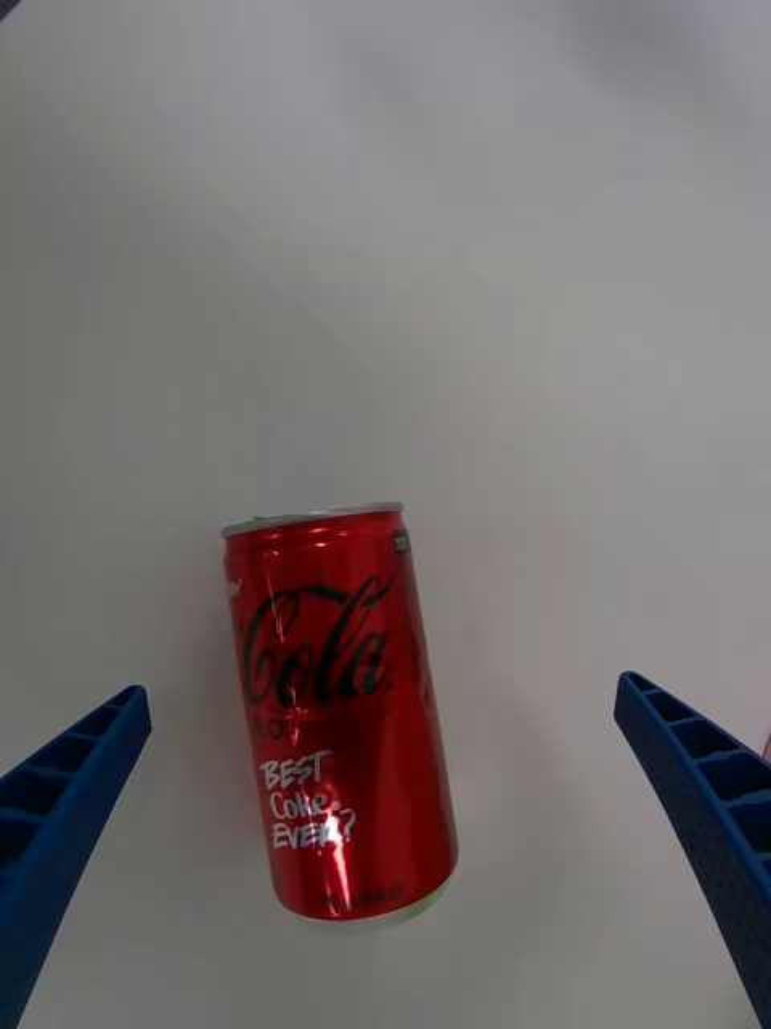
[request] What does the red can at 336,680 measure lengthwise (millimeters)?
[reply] Around 97 mm.
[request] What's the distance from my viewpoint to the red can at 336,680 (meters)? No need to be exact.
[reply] Around 0.15 m.
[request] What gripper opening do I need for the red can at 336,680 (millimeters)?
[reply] Around 49 mm.
